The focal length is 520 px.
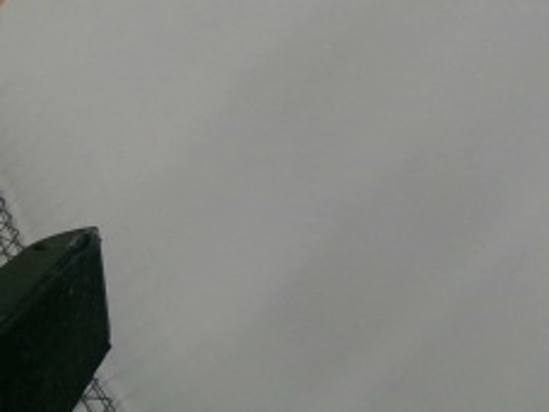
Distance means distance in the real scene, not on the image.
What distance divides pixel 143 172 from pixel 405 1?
166 millimetres

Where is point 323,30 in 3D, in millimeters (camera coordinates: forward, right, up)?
(278, 26, 93)

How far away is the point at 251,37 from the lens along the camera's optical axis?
0.294 metres

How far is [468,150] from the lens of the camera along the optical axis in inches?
9.19

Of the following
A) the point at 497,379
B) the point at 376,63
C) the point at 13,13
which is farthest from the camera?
the point at 13,13

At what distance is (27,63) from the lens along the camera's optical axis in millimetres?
360

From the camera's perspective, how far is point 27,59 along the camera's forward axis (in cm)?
36.2

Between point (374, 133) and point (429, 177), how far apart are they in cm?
3.5

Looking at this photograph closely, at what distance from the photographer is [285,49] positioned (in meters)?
0.284

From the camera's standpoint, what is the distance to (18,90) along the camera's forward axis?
0.356 m

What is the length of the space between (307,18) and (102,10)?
0.147 m

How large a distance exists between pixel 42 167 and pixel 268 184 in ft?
0.510

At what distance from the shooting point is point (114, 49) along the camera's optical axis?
33.2 centimetres

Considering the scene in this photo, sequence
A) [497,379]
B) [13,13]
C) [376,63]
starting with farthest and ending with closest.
[13,13]
[376,63]
[497,379]

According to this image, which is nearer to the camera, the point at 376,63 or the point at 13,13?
the point at 376,63

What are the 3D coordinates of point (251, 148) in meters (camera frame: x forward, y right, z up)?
(0.273, -0.012, 0.030)

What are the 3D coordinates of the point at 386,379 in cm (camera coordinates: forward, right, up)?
(21.9, 4.7, -7.4)

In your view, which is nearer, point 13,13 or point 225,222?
point 225,222

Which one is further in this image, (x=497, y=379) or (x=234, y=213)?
(x=234, y=213)

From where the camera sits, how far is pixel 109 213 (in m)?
0.295

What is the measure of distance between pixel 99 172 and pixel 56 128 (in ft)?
0.170

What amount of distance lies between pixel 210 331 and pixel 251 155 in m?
0.091

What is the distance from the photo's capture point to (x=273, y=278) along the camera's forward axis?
24.9 centimetres
